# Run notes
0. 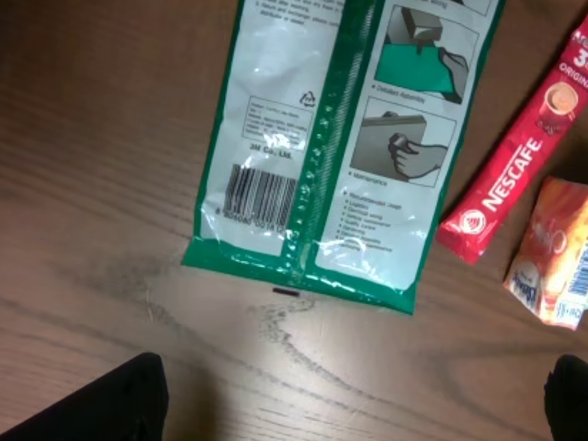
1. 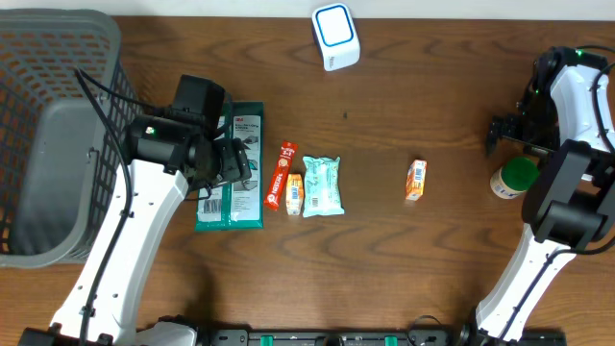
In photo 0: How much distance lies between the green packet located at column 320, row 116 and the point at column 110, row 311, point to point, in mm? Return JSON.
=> {"estimate_mm": 175}
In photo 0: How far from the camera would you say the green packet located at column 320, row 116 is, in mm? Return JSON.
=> {"estimate_mm": 247}
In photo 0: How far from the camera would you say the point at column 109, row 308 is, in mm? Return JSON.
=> {"estimate_mm": 298}
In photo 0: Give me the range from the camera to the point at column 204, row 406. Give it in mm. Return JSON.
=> {"estimate_mm": 311}
